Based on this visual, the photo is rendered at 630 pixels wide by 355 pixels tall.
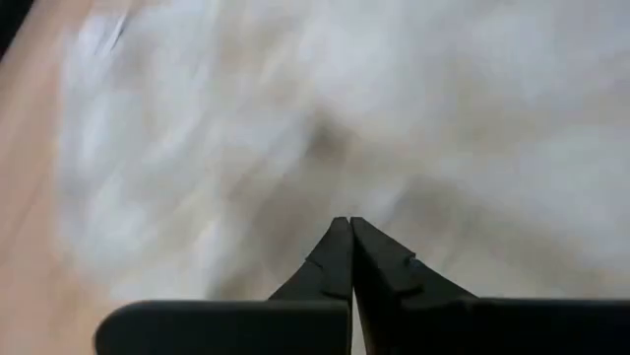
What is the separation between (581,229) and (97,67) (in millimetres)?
335

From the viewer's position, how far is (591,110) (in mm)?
154

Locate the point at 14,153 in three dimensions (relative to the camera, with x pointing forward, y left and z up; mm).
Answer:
(260, 250, 23)

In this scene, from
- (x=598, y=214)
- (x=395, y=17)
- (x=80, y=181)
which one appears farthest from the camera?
(x=80, y=181)

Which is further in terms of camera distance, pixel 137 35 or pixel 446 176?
pixel 137 35

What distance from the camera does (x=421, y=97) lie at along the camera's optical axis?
177 mm

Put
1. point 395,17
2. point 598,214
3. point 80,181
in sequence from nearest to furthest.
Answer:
point 598,214, point 395,17, point 80,181

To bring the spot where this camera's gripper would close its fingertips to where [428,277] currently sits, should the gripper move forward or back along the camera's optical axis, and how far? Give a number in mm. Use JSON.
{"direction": "back", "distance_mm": 44}

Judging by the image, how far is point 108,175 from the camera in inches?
8.97

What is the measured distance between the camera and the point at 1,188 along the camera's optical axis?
0.256m

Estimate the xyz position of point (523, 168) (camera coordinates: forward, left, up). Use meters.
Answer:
(0.157, -0.102, 0.007)

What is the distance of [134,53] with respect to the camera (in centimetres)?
24.4

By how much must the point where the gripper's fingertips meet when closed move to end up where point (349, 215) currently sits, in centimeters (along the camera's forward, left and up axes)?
(6.6, -0.8, 0.1)

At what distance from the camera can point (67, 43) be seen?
26.7cm

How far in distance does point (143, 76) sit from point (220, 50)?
66 mm

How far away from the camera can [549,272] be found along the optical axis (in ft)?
0.478

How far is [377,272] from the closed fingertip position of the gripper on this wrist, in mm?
41

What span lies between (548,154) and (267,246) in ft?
0.509

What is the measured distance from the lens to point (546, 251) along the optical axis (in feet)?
0.484

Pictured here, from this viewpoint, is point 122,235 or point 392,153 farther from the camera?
point 122,235

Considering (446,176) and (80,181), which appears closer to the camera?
(446,176)

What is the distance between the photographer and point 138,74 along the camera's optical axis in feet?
0.783

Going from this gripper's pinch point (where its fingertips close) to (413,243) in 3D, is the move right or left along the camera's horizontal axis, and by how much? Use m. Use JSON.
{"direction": "right", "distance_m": 0.039}

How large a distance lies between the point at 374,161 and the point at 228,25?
0.475 ft

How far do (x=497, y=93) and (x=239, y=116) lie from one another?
15.1cm

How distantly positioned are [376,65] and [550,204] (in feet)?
0.382

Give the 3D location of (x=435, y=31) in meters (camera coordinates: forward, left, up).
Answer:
(0.183, -0.068, 0.087)
